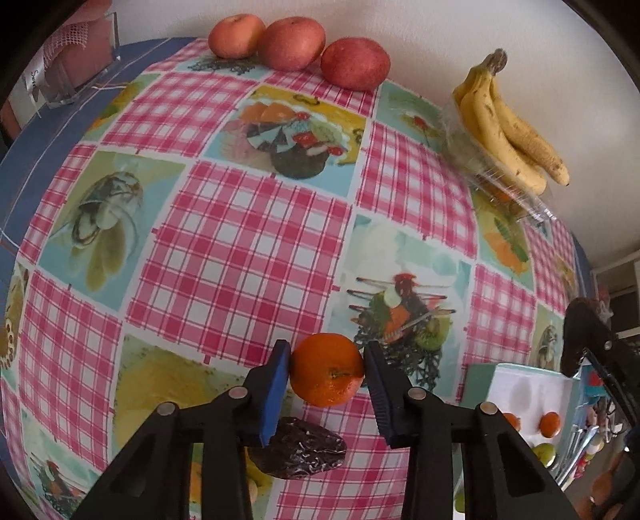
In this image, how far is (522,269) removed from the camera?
21.5cm

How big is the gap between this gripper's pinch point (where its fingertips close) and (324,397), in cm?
3.1

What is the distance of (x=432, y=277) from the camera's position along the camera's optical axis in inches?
6.97

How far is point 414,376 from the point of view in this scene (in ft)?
0.516

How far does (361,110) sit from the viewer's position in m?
0.211

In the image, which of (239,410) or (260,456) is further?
(260,456)

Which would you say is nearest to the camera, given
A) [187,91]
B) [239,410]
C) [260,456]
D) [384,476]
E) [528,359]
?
[239,410]

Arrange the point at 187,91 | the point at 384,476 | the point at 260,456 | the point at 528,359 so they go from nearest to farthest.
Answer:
1. the point at 260,456
2. the point at 384,476
3. the point at 187,91
4. the point at 528,359

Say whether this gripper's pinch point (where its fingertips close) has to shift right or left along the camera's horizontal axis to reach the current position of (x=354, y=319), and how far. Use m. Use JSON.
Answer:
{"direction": "right", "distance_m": 0.020}

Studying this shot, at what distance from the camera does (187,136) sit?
149 mm

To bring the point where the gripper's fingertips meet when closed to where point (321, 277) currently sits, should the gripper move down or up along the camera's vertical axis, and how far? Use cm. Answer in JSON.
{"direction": "up", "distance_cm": 3.7}

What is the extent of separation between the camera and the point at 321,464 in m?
0.106

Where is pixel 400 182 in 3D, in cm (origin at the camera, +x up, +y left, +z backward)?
(8.4, -6.4, -18.8)

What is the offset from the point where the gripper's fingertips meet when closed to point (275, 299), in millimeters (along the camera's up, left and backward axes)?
(24, 29, -15)

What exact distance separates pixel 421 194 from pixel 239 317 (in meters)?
0.174

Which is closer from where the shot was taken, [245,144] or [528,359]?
[245,144]

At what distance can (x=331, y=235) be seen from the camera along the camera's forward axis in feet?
0.531

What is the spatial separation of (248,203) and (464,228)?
0.605 ft

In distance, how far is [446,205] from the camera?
19.7 cm

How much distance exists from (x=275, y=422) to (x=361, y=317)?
3.76 inches

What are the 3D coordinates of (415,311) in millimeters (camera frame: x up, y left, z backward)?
(-22, -66, -168)

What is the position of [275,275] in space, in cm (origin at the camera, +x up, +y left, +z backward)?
(0.4, 3.0, -14.8)

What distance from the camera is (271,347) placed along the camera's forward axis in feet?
0.452

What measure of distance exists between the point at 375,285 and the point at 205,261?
111 mm

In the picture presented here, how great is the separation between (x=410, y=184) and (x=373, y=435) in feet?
0.650

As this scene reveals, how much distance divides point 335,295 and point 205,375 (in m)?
0.093
